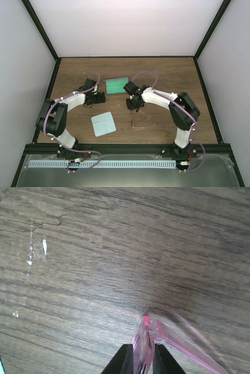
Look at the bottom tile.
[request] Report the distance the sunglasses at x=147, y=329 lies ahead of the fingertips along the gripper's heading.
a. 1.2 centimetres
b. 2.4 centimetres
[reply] b
